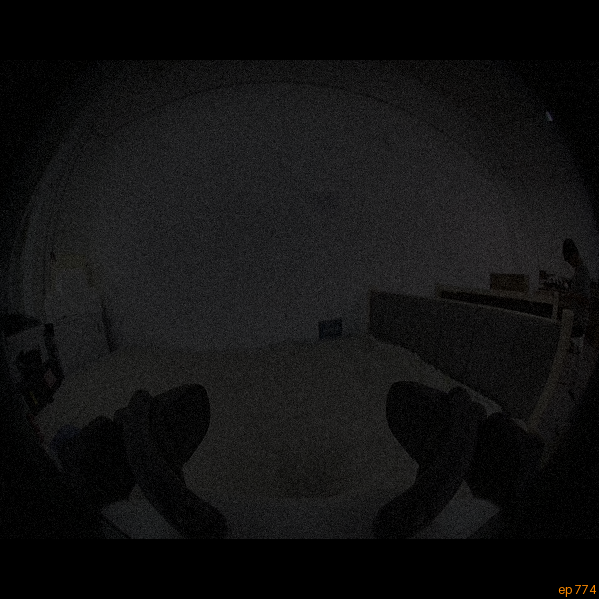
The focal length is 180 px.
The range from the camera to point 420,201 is 125.9 cm.
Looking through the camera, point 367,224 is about 120.8 cm away.
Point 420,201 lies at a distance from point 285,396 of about 188.2 cm.
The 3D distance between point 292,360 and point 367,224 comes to 109.7 cm.
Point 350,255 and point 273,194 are 70.0 cm apart.
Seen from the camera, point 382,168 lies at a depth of 116.9 cm.
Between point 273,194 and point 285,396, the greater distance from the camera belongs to point 273,194.
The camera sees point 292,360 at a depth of 88.6 cm.
